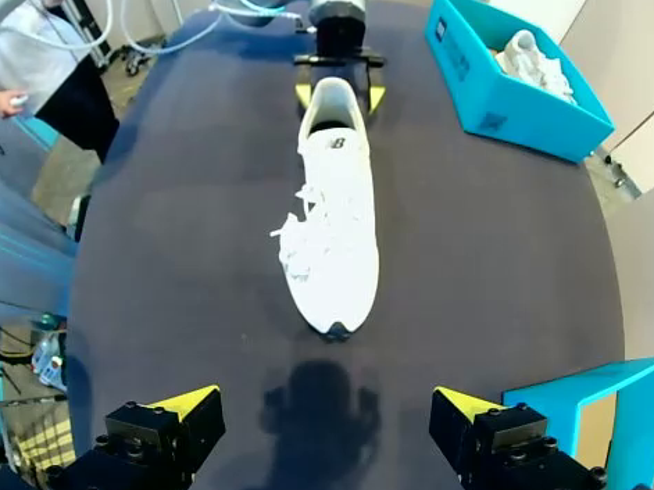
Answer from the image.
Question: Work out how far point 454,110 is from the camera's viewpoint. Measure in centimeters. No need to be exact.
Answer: 45

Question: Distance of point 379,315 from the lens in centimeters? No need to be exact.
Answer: 33

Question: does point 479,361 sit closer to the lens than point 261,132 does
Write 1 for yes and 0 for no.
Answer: 1

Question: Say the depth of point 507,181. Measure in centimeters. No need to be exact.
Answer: 41

